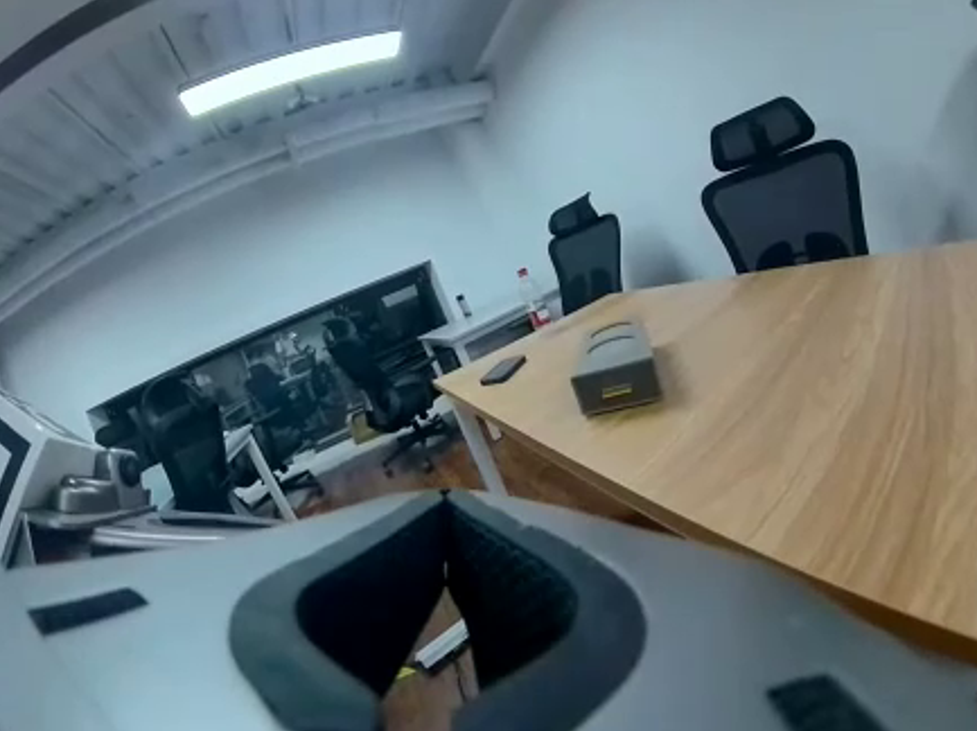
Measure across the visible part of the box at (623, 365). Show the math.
Real size ≈ 11.5 cm
Opposite edges: (572, 377), (654, 359)
Size in the image = √((654 − 572)² + (377 − 359)²) = 84 px
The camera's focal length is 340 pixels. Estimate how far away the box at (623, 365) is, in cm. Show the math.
Distance from the camera = focal length × real size / size in the image = 340 × 11.5 / 84 = 46.5 cm
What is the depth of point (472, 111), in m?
2.669
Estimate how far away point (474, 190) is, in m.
3.086
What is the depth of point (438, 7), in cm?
194.0
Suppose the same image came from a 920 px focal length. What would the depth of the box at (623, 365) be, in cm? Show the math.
Distance from the camera = focal length × real size / size in the image = 920 × 11.5 / 84 = 126.0 cm
